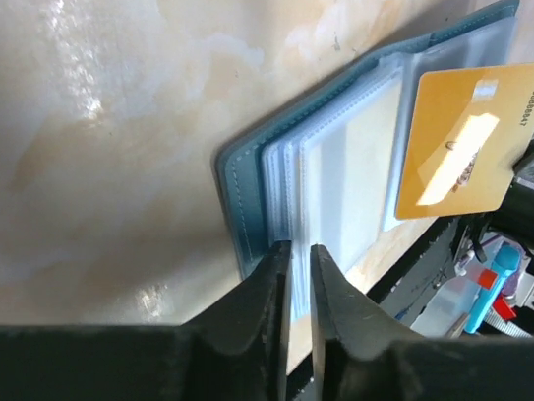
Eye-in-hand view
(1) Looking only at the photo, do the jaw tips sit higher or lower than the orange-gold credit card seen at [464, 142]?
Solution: lower
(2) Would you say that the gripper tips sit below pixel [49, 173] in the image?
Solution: yes
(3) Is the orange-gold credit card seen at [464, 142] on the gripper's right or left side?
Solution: right
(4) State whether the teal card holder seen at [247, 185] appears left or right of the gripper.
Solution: left
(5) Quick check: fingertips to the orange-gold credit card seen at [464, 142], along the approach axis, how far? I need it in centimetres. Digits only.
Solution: 5.3
